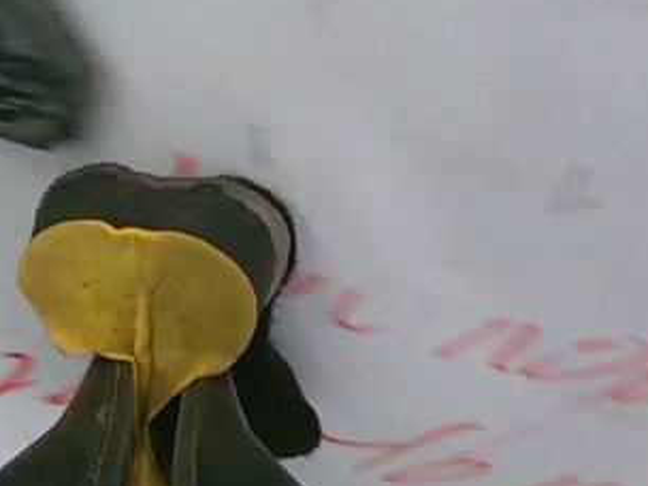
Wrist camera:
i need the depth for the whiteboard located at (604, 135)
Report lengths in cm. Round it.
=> Along the camera's viewing axis, the whiteboard located at (604, 135) is 13 cm out.
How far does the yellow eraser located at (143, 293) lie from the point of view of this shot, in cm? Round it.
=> The depth of the yellow eraser located at (143, 293) is 12 cm.
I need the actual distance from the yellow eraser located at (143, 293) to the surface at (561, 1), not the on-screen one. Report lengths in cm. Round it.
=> The actual distance between the yellow eraser located at (143, 293) and the surface at (561, 1) is close to 6 cm.
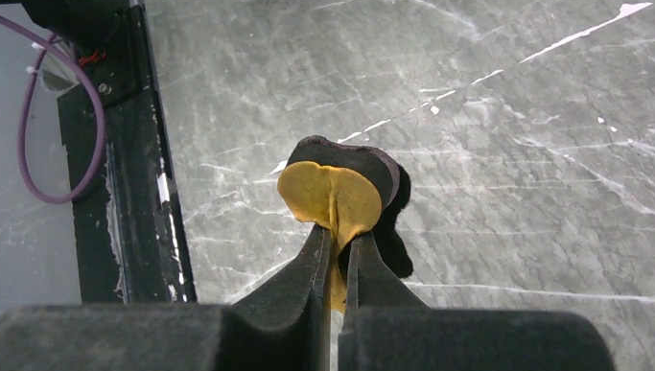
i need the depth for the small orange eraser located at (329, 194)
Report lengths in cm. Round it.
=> Along the camera's viewing axis, the small orange eraser located at (329, 194) is 12 cm out.
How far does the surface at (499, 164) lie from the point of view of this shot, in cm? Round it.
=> The depth of the surface at (499, 164) is 31 cm.
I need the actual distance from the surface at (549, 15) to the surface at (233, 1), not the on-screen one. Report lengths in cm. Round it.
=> The actual distance between the surface at (549, 15) and the surface at (233, 1) is close to 31 cm.
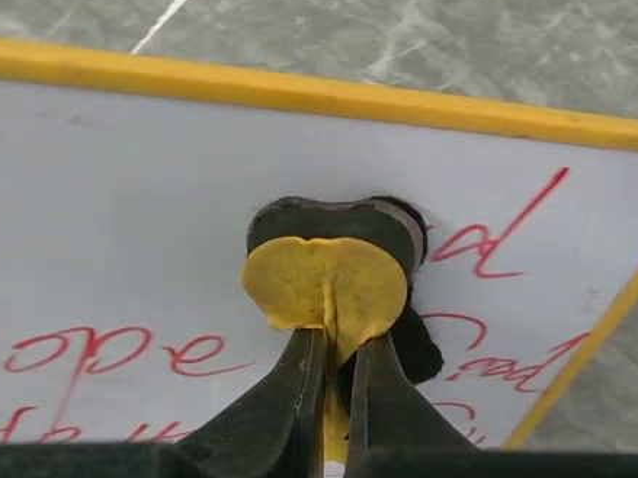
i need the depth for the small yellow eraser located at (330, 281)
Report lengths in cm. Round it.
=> Along the camera's viewing axis, the small yellow eraser located at (330, 281) is 13 cm out.
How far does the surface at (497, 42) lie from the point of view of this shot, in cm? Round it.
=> The depth of the surface at (497, 42) is 30 cm.
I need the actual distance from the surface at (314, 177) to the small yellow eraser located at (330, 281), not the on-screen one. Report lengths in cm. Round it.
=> The actual distance between the surface at (314, 177) and the small yellow eraser located at (330, 281) is close to 2 cm.
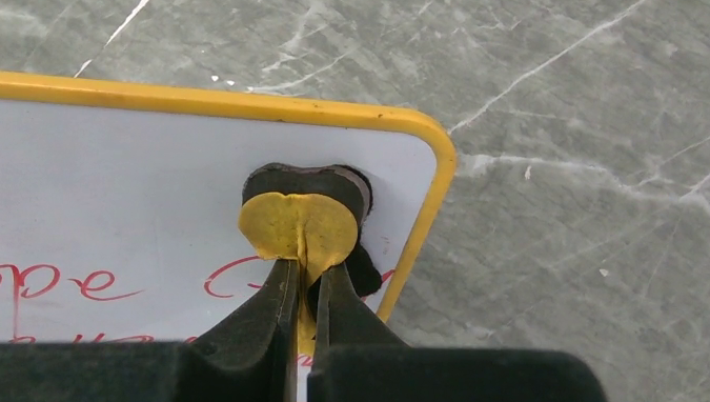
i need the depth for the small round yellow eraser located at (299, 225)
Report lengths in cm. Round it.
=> Along the camera's viewing axis, the small round yellow eraser located at (299, 225) is 13 cm out.
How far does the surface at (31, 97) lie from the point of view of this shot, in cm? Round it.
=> The depth of the surface at (31, 97) is 13 cm.
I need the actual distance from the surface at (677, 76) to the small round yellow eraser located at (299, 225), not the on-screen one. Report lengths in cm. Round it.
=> The actual distance between the surface at (677, 76) and the small round yellow eraser located at (299, 225) is close to 29 cm.
